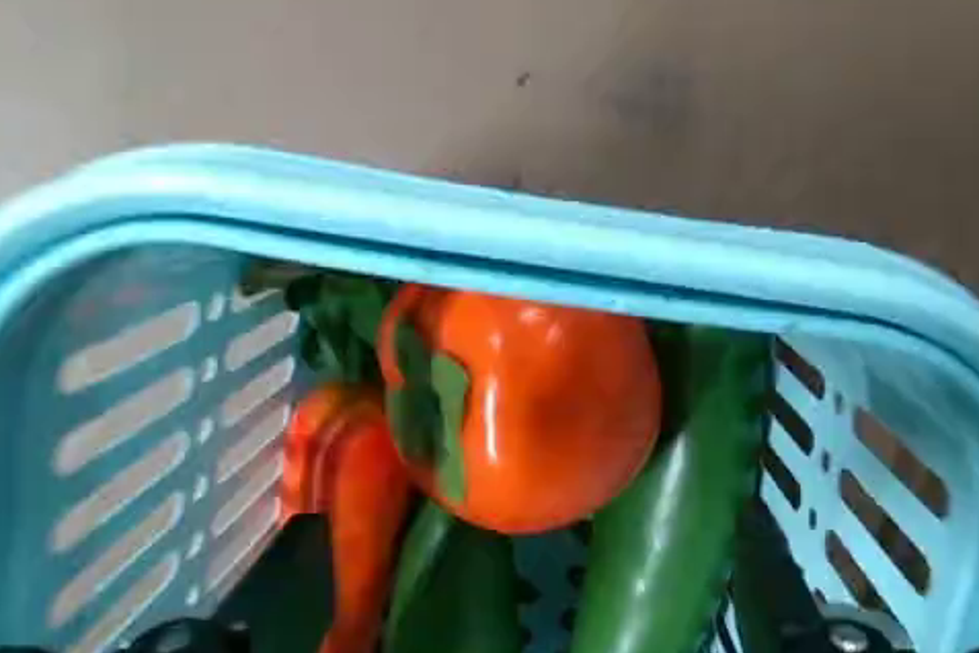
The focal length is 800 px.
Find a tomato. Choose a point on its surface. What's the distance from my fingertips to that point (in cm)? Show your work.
Where the fingertips would meet: pixel (537, 532), depth ≈ 15.6 cm
Tomato: pixel (549, 424), depth ≈ 19.7 cm
Forward = object depth − fingertip depth = 19.7 − 15.6 = 4.1 cm
Right of the fingertips ≈ 0.0 cm
Down from the fingertips ≈ -1.2 cm
Distance = √(forward² + right² + down²) = √(4.1² + 0.0² + (-1.2)²) = 4.3 cm
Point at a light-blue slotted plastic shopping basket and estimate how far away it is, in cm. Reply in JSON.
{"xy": [107, 389], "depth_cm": 16.0}
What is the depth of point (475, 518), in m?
0.210
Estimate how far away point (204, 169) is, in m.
0.119
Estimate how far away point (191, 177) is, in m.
0.118
